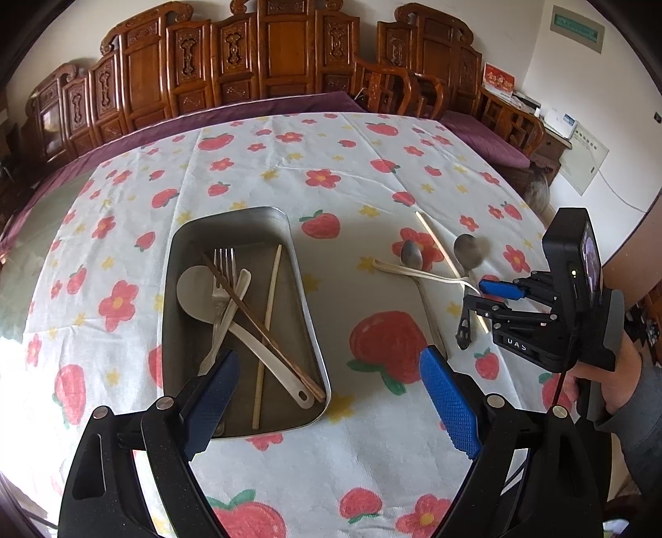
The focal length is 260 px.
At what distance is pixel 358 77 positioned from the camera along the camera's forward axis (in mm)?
917

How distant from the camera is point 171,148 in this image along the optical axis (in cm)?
43.9

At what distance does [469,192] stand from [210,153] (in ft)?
1.659

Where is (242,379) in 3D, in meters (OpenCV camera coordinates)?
(-0.078, 0.087, 0.205)

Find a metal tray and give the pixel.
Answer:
(304, 315)

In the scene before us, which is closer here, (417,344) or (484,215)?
(417,344)

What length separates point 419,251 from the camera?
29.0 centimetres

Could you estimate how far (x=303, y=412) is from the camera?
0.644ft

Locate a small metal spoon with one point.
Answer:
(412, 255)

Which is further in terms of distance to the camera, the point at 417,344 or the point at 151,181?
the point at 151,181

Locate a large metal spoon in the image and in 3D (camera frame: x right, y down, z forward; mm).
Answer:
(467, 251), at (180, -40, 298)

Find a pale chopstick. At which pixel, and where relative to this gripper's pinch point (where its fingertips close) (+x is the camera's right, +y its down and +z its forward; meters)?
(438, 245), offset (0.144, -0.083, 0.185)

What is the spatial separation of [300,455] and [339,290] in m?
0.167

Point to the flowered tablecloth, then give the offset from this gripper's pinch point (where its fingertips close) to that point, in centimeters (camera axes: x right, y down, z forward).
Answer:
(332,166), offset (0.3, -23.0, 27.1)

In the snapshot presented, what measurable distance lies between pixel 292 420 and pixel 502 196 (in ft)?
1.785

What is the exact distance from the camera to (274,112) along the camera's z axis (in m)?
0.816

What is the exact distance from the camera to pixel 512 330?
0.175m

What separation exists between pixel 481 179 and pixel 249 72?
109.0 centimetres

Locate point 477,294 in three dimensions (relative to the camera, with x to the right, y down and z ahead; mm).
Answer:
(183, 15, 278)

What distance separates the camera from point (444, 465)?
0.559ft

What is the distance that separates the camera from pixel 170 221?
0.308 meters

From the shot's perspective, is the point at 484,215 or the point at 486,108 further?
the point at 486,108
